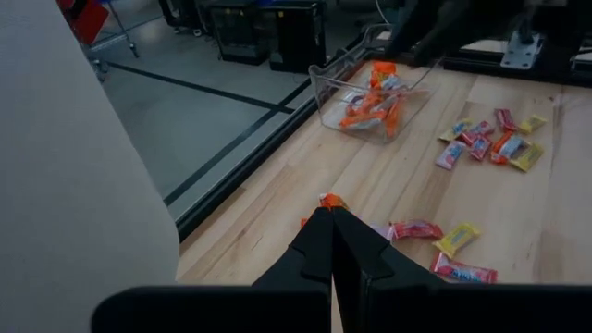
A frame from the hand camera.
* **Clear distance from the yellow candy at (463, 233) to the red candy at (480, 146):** 12.4 cm
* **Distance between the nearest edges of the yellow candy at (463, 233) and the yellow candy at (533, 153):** 13.3 cm
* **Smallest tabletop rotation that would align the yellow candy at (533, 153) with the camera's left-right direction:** 33°
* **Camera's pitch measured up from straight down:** 48°
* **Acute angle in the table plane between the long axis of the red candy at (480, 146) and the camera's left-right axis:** 49°
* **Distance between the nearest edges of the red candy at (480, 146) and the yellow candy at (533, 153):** 3.2 cm
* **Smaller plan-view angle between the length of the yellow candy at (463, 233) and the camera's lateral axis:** 32°
